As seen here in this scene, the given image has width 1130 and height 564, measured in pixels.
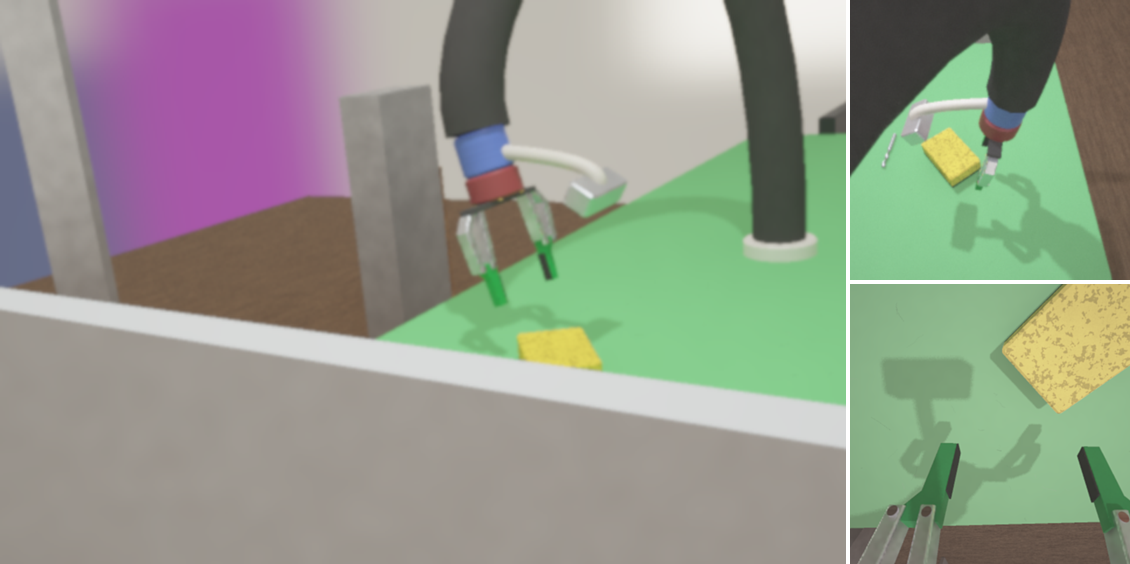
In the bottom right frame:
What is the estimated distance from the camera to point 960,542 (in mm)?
1977

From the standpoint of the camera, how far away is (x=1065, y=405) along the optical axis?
133 millimetres

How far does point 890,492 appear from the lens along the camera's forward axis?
10.12 inches

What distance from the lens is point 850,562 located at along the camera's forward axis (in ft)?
3.715

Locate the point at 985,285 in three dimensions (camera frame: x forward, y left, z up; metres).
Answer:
(0.127, 0.003, 0.095)

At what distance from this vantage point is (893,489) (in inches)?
9.98

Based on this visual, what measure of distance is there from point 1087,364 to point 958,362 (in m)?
0.098

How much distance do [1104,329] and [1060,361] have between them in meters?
0.030

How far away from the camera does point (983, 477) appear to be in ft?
0.738

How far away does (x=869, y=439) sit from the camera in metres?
0.213

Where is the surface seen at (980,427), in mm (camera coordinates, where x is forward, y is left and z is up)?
(188, 8, -3)

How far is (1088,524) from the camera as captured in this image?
1.621m

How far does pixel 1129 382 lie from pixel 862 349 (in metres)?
0.222

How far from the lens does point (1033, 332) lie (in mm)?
111

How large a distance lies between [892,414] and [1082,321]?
17.9 cm

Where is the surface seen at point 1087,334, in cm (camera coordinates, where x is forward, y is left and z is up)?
(10.8, -5.9, 5.4)
